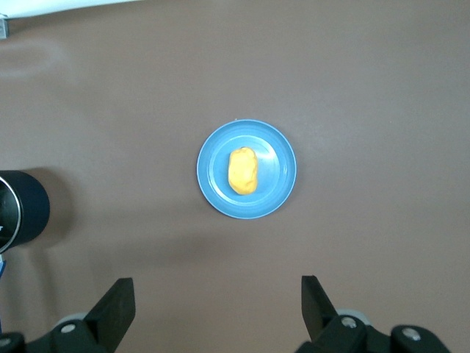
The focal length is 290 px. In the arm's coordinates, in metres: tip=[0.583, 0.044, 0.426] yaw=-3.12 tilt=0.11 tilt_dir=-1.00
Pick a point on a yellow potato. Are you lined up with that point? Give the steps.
Yellow potato: pixel (244, 161)
Where the gripper would land: (241, 201)
Gap right in the image ≈ 0.009 m
Gap up in the image ≈ 0.080 m
Image right, in the arm's axes = (cos(yaw), sin(yaw)) = (cos(-3.12), sin(-3.12)) = (-1.000, -0.022)
Image up, in the arm's axes = (-sin(yaw), cos(yaw)) = (0.022, -1.000)
Move = gap right × image right + gap up × image up = 0.009 × (-1.000, -0.022) + 0.080 × (0.022, -1.000) = (-0.007, -0.080) m
Goal = tip + move = (0.583, 0.044) + (-0.007, -0.080) = (0.576, -0.036) m
Length of the move = √((-0.007)² + (-0.080)²) = 0.080 m
Lined up (within 0.02 m)? 0.080 ≥ 0.02, so no
